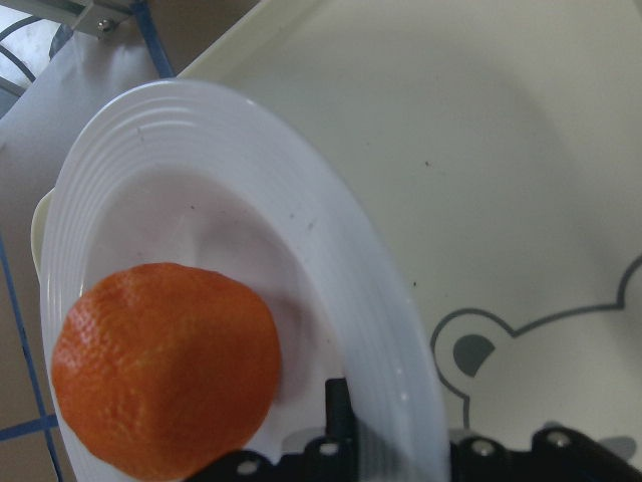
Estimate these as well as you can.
Input: What translation, sideways and vertical only, points the jaws at the orange at 166,367 (centimeters)?
Output: left by 5.7 / up by 2.4
Input: To aim at the plate at 184,173, where should the TCP go, across and up or down (centimeters)?
Output: left by 5.8 / up by 8.0
Input: The plate at 184,173 — depth (centimeters)? Number only.
Output: 15.7
